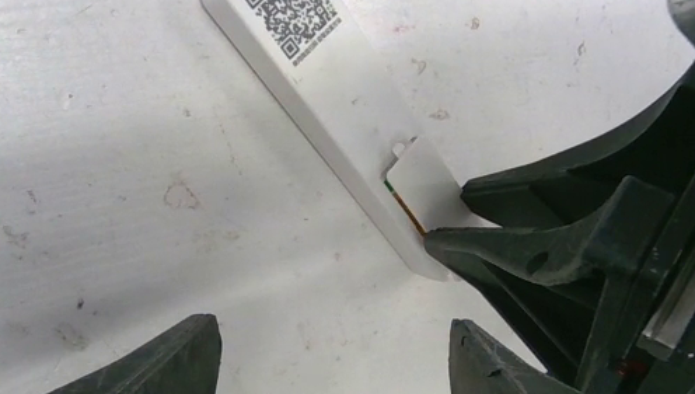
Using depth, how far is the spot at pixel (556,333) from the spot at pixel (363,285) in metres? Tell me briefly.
Looks like 0.092 m.
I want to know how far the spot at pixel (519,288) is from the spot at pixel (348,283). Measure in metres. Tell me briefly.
Straight line: 0.080 m.
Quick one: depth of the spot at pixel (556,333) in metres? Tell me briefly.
It's 0.194 m away.
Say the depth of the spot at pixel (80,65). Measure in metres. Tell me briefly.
The spot at pixel (80,65) sits about 0.193 m away.
